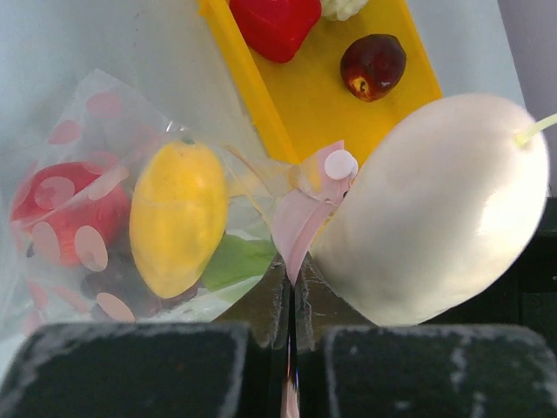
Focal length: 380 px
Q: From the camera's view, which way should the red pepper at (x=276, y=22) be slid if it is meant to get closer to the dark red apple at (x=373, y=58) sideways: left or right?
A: right
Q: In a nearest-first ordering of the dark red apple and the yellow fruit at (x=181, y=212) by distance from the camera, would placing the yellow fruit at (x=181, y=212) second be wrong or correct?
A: wrong
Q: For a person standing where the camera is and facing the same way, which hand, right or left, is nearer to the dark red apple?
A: right
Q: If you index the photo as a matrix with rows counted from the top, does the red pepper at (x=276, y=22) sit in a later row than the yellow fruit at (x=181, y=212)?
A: no
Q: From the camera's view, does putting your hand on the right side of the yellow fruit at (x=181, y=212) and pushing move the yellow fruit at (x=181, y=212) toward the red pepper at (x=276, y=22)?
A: no
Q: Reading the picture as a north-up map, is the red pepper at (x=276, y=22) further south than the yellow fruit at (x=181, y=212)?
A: no
